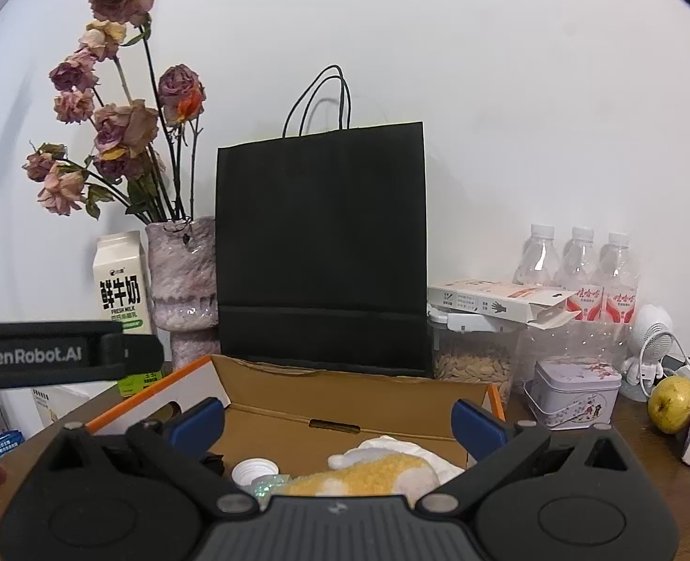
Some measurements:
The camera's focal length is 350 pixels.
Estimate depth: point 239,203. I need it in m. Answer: 0.392 metres
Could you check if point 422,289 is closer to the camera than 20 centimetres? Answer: No
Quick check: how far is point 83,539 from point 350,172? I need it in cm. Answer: 35.8 centimetres
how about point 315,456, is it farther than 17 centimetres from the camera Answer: Yes
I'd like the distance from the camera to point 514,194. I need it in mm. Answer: 416 millimetres
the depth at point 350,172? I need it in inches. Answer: 13.9 inches
